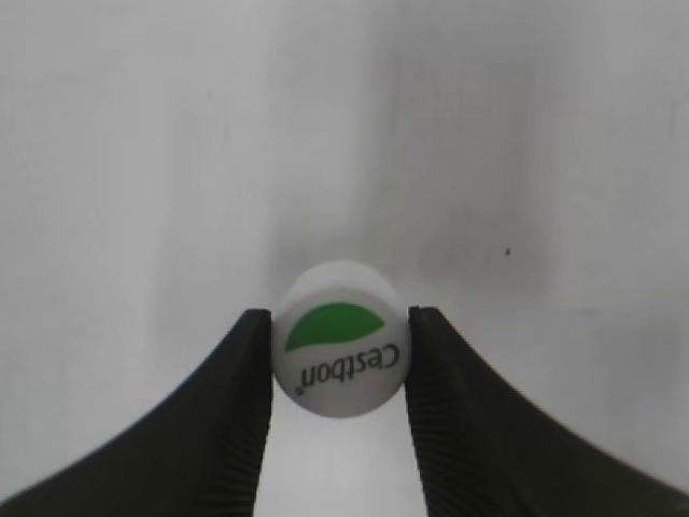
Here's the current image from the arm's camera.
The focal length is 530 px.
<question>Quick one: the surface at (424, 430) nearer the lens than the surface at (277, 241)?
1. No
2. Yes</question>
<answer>2</answer>
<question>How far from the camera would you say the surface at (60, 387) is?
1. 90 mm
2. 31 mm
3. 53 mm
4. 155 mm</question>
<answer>4</answer>
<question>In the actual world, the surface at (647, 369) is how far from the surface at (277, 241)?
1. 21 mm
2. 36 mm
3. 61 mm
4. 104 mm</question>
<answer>4</answer>
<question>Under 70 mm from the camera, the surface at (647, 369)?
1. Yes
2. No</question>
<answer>2</answer>
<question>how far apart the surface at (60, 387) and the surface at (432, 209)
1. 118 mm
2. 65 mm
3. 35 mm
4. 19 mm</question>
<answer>1</answer>
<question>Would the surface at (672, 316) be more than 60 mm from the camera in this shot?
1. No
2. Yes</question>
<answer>2</answer>
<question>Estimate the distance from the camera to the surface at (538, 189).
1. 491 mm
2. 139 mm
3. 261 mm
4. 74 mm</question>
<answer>2</answer>
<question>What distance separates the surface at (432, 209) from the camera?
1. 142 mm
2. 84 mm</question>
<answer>1</answer>
